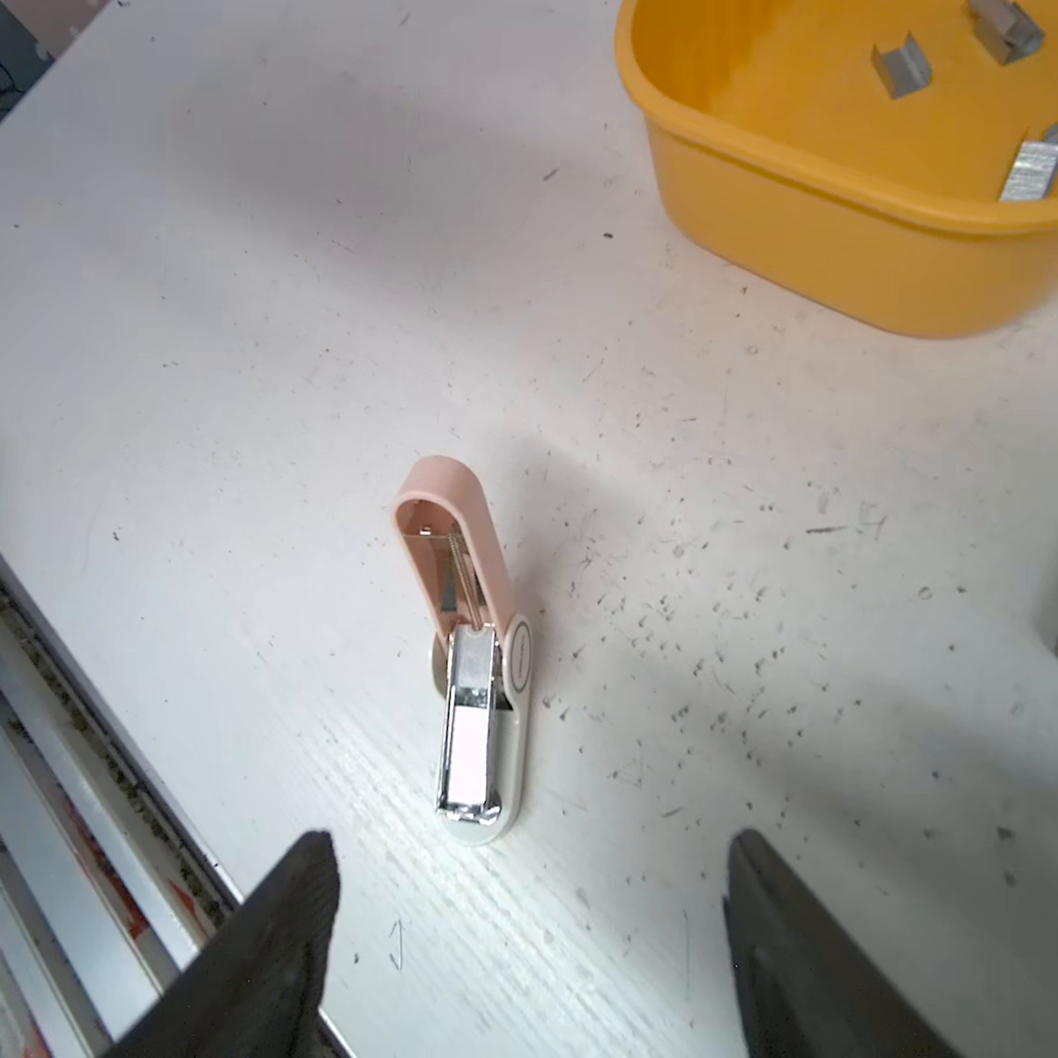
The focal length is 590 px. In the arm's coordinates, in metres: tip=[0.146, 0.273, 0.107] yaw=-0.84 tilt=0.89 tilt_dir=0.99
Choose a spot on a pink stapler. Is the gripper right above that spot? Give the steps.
Pink stapler: at (482, 648)
Going straight down, the gripper lands at: (621, 819)
Error right in the picture ≈ -0.035 m
Error up in the picture ≈ 0.046 m
Picture right, in the arm's axes = (cos(yaw), sin(yaw)) = (cos(-0.84), sin(-0.84)) = (0.667, -0.745)
Picture up, in the arm's axes = (-sin(yaw), cos(yaw)) = (0.745, 0.667)
Move = error right * picture right + error up * picture up = -0.035 * (0.667, -0.745) + 0.046 * (0.745, 0.667) = (0.011, 0.057) m
Target = tip + move = (0.146, 0.273) + (0.011, 0.057) = (0.157, 0.330) m
Length of the move = sqrt(0.011^2 + 0.057^2) = 0.058 m
Lined up (within 0.02 m)? 0.058 >= 0.02, so no
